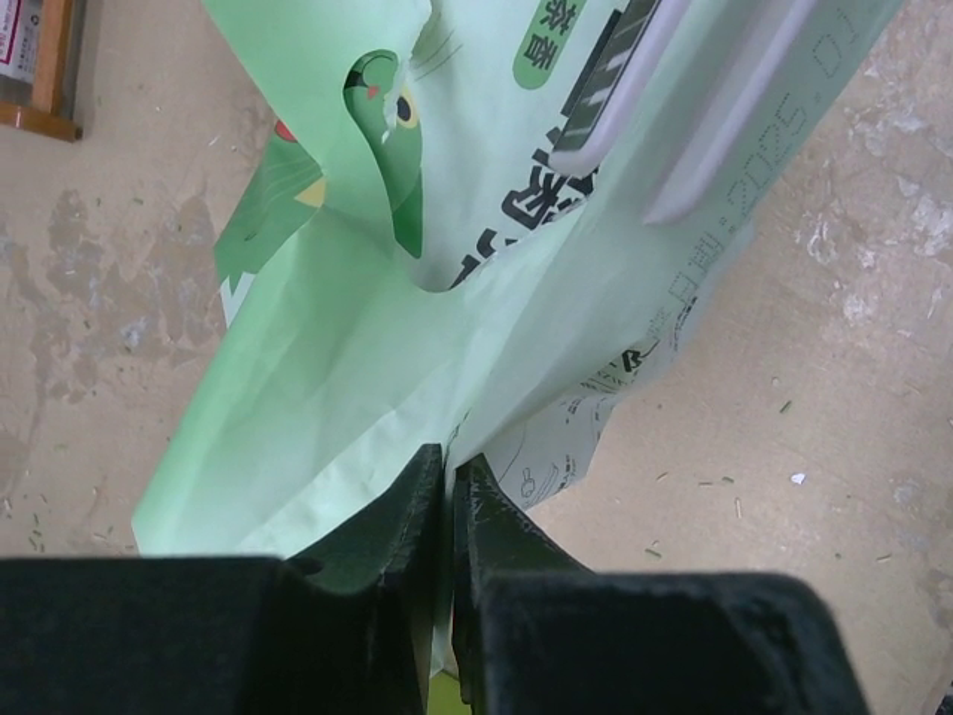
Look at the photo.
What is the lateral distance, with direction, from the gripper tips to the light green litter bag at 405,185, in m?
0.014 m to the left.
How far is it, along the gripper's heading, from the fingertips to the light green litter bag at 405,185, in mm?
69 mm.
